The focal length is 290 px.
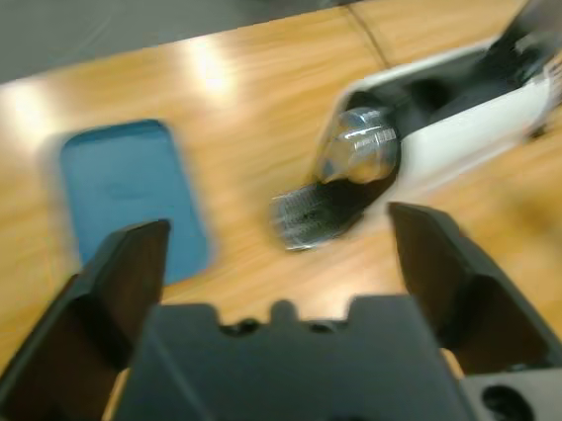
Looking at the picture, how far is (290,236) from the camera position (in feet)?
1.246

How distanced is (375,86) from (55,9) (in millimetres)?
1882

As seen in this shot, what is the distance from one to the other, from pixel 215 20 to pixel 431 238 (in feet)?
6.063

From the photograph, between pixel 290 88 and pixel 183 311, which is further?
pixel 290 88

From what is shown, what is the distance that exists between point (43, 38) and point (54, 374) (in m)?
1.873

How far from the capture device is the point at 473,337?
0.077 m

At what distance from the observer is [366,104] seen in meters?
0.253

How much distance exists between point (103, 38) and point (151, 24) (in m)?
0.240

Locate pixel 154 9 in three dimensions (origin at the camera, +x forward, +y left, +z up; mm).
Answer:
(1563, 636, 1009)

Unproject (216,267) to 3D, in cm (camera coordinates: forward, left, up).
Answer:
(37.3, 8.4, -7.3)

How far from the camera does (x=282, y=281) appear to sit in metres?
0.379

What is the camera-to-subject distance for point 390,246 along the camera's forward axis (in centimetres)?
42.5

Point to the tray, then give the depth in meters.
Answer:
(126, 196), 0.388 meters

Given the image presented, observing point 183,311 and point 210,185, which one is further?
point 210,185

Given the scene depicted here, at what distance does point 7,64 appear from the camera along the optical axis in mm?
1297

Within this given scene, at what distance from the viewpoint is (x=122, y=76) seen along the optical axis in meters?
0.461

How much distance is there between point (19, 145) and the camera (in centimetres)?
38.9

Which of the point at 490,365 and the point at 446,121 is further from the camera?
the point at 446,121
